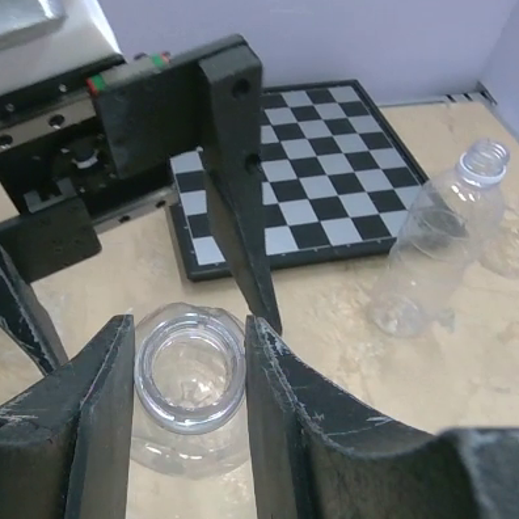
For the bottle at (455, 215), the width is 0.064 m.
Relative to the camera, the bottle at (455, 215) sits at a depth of 0.384 m.
